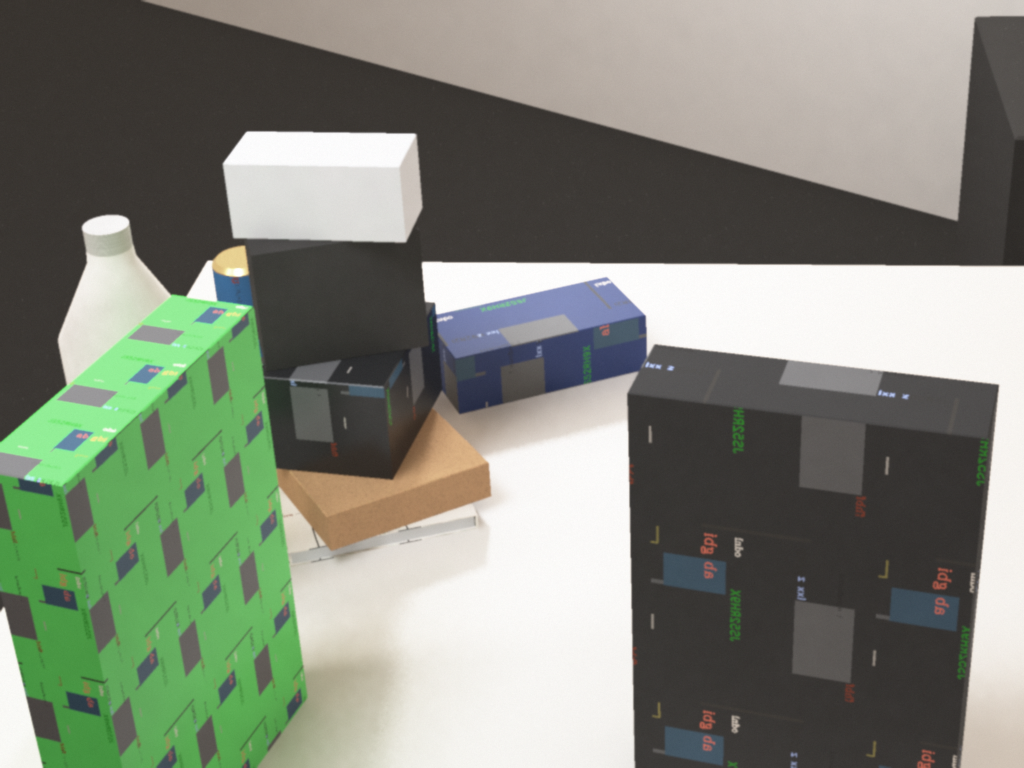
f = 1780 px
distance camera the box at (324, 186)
approximately 4.2 feet
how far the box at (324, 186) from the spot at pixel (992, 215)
approximately 4.8 feet
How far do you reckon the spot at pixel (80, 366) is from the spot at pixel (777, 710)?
approximately 1.6 feet
